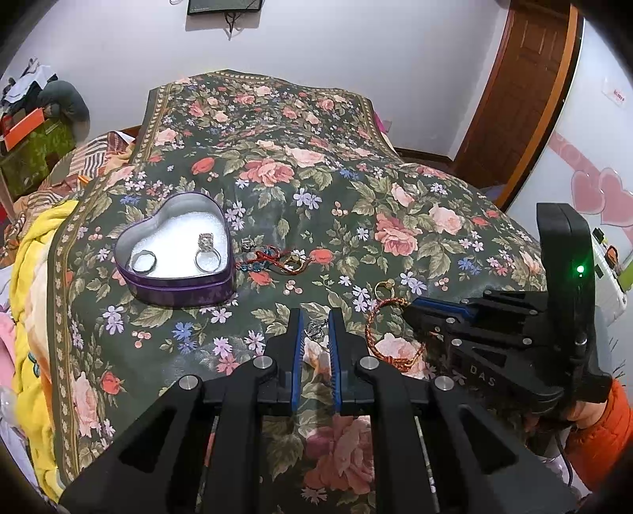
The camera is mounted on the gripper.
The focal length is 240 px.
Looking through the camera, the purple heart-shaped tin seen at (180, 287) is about 0.142 m away.
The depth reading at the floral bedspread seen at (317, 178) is 0.256 m.
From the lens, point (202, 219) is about 0.183 m away.
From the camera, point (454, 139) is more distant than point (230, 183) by 1.619 m.
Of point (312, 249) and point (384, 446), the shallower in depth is point (384, 446).
